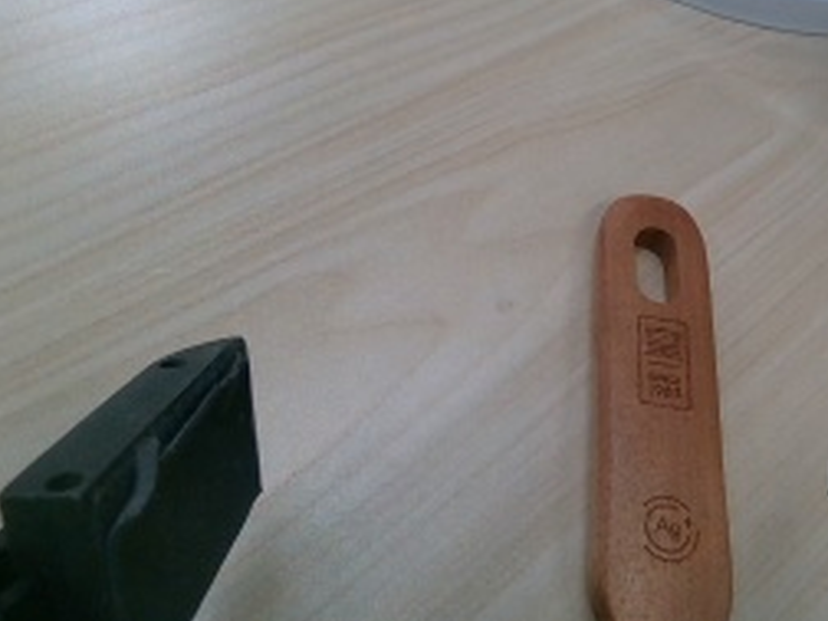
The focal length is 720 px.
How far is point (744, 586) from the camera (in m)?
0.134
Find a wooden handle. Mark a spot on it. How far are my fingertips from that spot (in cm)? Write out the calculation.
Where the fingertips would meet: at (534, 376), depth ≈ 11.4 cm
Wooden handle: at (658, 497), depth ≈ 13.1 cm
Forward = object depth - fingertip depth = 13.1 - 11.4 = 1.7 cm
Right of the fingertips ≈ 2.4 cm
Down from the fingertips ≈ 2.4 cm
Distance = sqrt(forward^2 + right^2 + down^2) = sqrt(1.7^2 + 2.4^2 + 2.4^2) = 3.8 cm
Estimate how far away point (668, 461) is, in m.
0.135
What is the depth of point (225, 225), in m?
0.153
